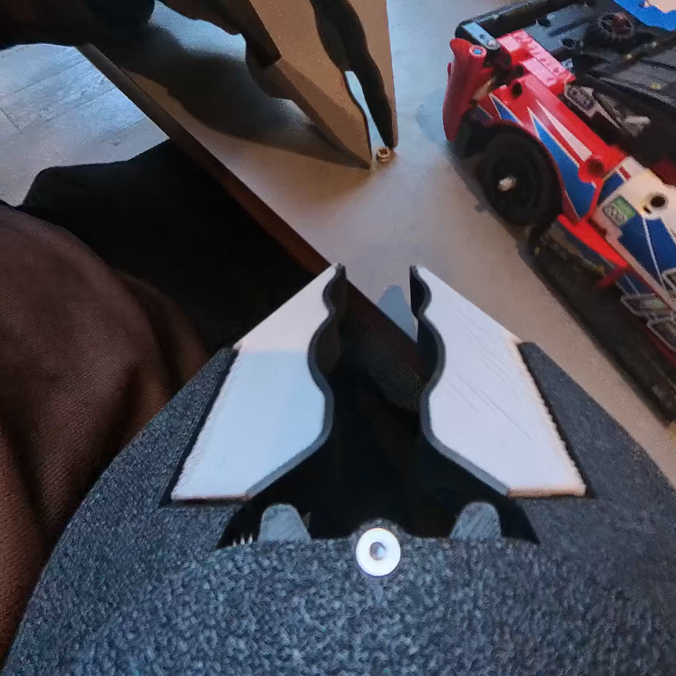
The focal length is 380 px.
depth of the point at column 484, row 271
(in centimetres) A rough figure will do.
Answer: 17
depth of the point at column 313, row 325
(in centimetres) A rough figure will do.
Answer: 10
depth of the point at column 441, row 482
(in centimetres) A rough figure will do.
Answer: 7
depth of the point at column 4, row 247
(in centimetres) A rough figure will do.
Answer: 16
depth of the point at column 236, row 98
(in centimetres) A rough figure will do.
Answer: 21
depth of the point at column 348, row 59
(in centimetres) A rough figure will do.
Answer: 17
